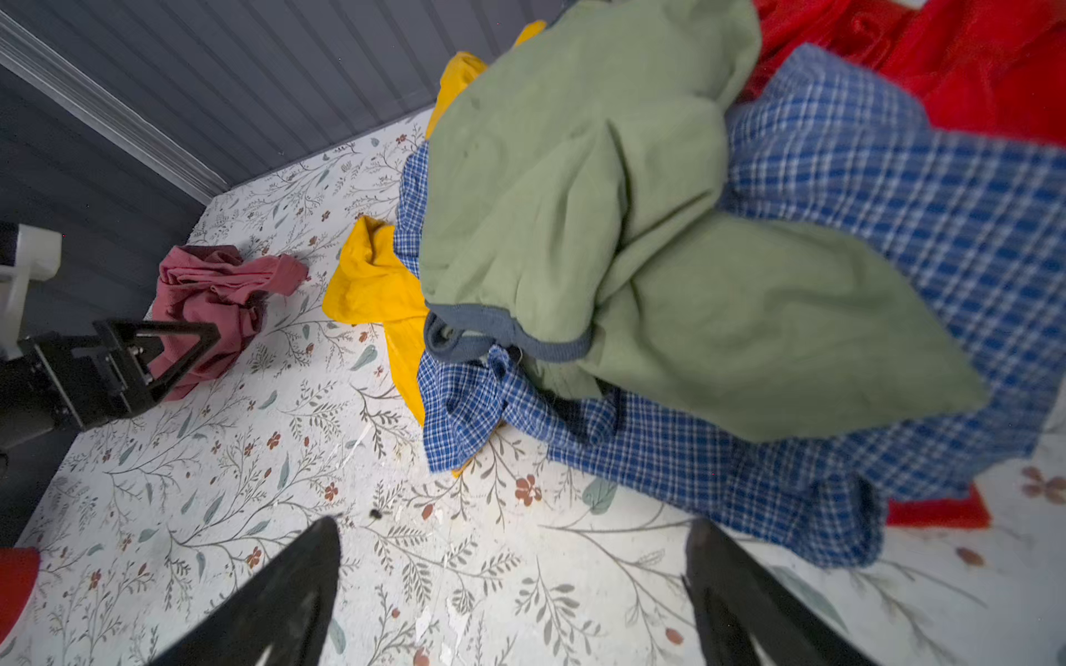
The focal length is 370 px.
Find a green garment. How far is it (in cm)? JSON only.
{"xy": [757, 324], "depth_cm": 13.4}
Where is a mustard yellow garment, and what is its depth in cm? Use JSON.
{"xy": [372, 292], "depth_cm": 37.7}
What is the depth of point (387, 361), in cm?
35.3
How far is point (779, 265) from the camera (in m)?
0.13
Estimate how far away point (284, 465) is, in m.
0.35
